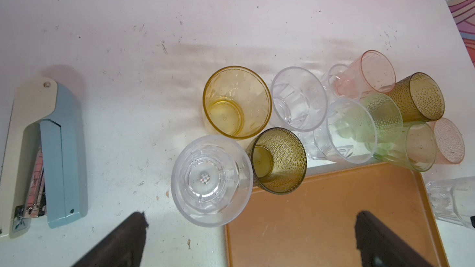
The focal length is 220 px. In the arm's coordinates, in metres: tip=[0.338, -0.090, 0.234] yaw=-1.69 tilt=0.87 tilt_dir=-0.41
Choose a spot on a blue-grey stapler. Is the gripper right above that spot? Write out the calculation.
Blue-grey stapler: pixel (44, 167)
Going straight down, the gripper lands at: (195, 202)
Offset right in the picture ≈ -0.158 m
Offset up in the picture ≈ 0.035 m
Picture right, in the arm's axes = (cos(yaw), sin(yaw)) = (cos(-1.69), sin(-1.69)) = (-0.119, -0.993)
Picture up, in the arm's axes = (-sin(yaw), cos(yaw)) = (0.993, -0.119)
Move = offset right · picture right + offset up · picture up = -0.158 · (-0.119, -0.993) + 0.035 · (0.993, -0.119) = (0.054, 0.153) m
Goal = tip + move = (0.338, -0.090) + (0.054, 0.153) = (0.392, 0.063) m
Length of the move = √(0.054² + 0.153²) = 0.162 m
Lined up (within 0.02 m)? 0.162 ≥ 0.02, so no
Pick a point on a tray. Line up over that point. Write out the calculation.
Tray: pixel (293, 254)
Going straight down, the gripper lands at: (195, 202)
Offset right in the picture ≈ 0.140 m
Offset up in the picture ≈ -0.067 m
Picture right, in the arm's axes = (cos(yaw), sin(yaw)) = (cos(-1.69), sin(-1.69)) = (-0.119, -0.993)
Picture up, in the arm's axes = (-sin(yaw), cos(yaw)) = (0.993, -0.119)
Move = offset right · picture right + offset up · picture up = 0.140 · (-0.119, -0.993) + (-0.067) · (0.993, -0.119) = (-0.083, -0.131) m
Goal = tip + move = (0.338, -0.090) + (-0.083, -0.131) = (0.255, -0.221) m
Length of the move = √((-0.083)² + (-0.131)²) = 0.155 m
Lined up before moving (within 0.02 m)? 0.155 ≥ 0.02, so no
